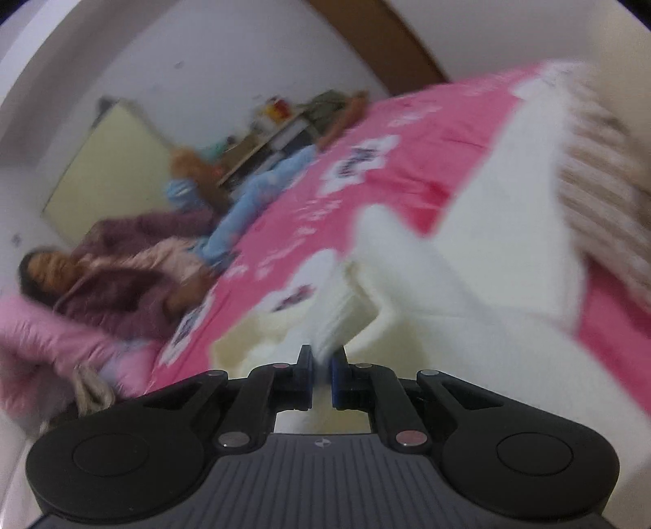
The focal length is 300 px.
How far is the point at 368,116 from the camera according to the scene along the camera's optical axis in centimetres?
90.5

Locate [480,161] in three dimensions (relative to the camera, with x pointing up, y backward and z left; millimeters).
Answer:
(130, -284, -173)

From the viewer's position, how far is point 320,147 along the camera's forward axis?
0.950 metres

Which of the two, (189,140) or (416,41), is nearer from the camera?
(416,41)

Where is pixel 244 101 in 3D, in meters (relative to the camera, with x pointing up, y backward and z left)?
(1.364, -1.984, 0.599)

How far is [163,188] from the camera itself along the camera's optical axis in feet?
5.855

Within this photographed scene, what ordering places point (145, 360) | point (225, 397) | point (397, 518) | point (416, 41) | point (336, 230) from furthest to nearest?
1. point (416, 41)
2. point (145, 360)
3. point (336, 230)
4. point (225, 397)
5. point (397, 518)

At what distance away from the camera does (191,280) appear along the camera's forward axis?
0.781 metres

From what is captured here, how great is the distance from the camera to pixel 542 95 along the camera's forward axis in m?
0.269

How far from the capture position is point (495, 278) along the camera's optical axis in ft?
0.592

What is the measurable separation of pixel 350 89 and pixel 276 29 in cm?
81.0

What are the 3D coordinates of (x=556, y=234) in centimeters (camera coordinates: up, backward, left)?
(3.1, -16.0, -15.9)

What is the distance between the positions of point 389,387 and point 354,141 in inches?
30.18

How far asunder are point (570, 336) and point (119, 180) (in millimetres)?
2296

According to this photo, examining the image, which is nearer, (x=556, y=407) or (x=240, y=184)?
(x=556, y=407)

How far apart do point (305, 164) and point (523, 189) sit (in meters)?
0.811

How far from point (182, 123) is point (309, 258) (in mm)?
2194

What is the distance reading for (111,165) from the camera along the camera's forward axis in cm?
161.6

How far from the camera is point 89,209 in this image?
1669 mm

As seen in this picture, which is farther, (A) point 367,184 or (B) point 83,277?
(B) point 83,277

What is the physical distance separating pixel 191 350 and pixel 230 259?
30.7cm

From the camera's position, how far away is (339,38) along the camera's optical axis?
1.917m

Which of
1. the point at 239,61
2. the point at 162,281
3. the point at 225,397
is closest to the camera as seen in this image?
the point at 225,397
